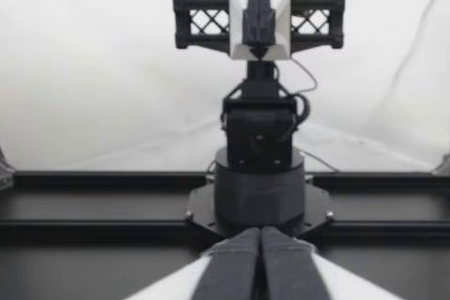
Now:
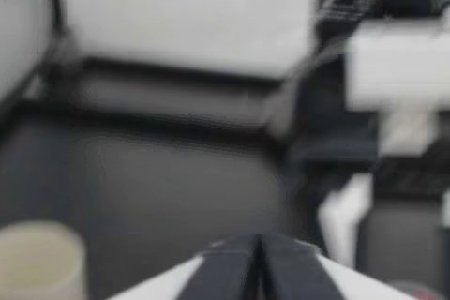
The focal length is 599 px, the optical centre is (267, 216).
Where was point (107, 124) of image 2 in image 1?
[38, 234]
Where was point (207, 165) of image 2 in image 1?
[138, 261]
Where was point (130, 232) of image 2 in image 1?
out of view
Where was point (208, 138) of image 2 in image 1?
[138, 236]
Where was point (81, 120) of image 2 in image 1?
[12, 234]
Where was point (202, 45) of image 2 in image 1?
[127, 151]
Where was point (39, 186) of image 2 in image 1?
out of view
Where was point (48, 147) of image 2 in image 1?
out of view
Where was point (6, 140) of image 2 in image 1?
out of view
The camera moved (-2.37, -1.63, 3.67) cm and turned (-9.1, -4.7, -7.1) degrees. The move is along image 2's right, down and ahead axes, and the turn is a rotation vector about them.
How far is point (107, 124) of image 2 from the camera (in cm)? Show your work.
Match in image 1: (38, 234)
Lens distortion: small
Without the rotation = (38, 234) rotated by (9.1, 4.7, 7.1) degrees = (96, 114)
Parallax in x = 96 - 107 = -11 px
Pixels from centre = 96 - 267 = -171 px
Depth = (focal length * move right - pixels from centre * move ahead) / parallax = (599 * (-2.37) - (-171) * 3.67) / (-11) = (-1419.63 - (-627.57)) / (-11) = -792.06 / (-11) = 72.0 cm
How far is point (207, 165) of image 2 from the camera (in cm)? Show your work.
Match in image 1: (138, 261)
Lens distortion: small
Without the rotation = (138, 261) rotated by (9.1, 4.7, 7.1) degrees = (190, 153)
Parallax in x = 190 - 207 = -17 px
Pixels from centre = 190 - 267 = -77 px
Depth = (focal length * move right - pixels from centre * move ahead) / parallax = (599 * (-2.37) - (-77) * 3.67) / (-17) = (-1419.63 - (-282.59)) / (-17) = -1137.04 / (-17) = 66.9 cm
